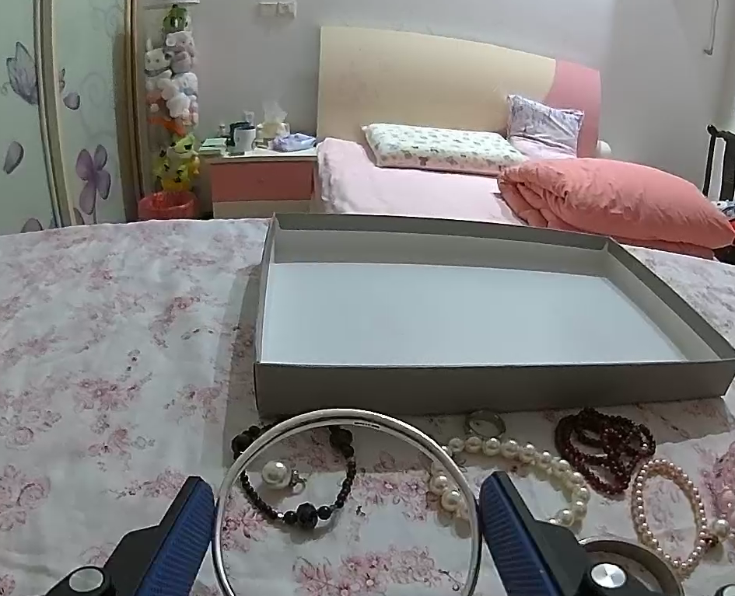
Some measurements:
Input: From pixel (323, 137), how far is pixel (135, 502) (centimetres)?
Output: 220.5
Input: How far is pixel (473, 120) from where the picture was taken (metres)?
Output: 2.256
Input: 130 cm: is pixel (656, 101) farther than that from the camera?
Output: yes
